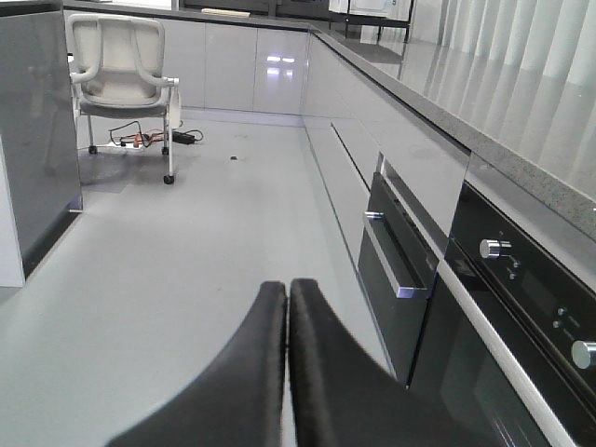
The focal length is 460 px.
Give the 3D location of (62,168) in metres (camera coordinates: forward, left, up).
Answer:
(1.942, 0.942, 0.145)

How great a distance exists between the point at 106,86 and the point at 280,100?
1733 mm

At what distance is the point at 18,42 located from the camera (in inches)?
59.49

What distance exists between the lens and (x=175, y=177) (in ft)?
8.835

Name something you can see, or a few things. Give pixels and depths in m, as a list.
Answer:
- floor [186,260]: 1.874 m
- oven [485,307]: 0.759 m

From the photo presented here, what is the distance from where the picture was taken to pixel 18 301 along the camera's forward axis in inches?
61.05

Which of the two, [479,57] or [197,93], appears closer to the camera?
[479,57]

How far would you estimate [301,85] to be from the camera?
3.774 m

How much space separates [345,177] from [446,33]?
3.842ft

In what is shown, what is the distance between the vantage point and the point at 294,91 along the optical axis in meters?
3.797

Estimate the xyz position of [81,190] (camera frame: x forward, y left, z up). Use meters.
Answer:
(2.173, 0.968, 0.058)

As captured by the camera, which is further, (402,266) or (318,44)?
(318,44)

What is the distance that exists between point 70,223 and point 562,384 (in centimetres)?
198.9

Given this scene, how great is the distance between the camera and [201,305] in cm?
160.9

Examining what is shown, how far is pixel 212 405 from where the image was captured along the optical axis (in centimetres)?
6.5

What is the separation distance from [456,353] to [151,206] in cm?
176.6

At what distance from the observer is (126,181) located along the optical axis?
2.568 m

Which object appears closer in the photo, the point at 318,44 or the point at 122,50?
the point at 122,50
